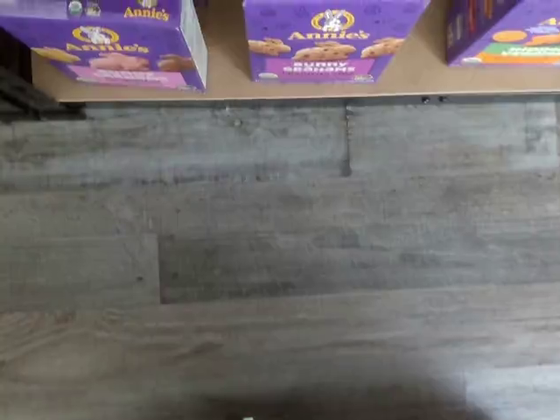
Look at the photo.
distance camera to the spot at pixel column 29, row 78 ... 57 cm
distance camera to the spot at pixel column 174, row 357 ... 64 cm
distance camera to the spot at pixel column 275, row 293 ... 64 cm
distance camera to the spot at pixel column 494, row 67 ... 59 cm
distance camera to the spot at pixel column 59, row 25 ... 39 cm
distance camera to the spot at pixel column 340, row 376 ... 64 cm
